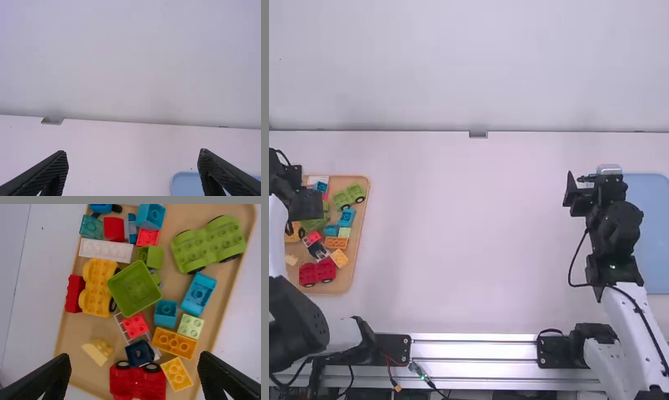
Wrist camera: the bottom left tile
Query: Sighting down the gripper, is the long white brick at (x=106, y=250) within 4 cm of that line?
Result: No.
Query: Teleop question: on the wrist feed, do I drive up or down to aim at the small yellow-orange brick at (x=176, y=373)?
Result: The answer is down.
Query: How far is the fingertip position from the tan tray at (x=228, y=291) in centimetres? Round it.
Result: roughly 22 cm
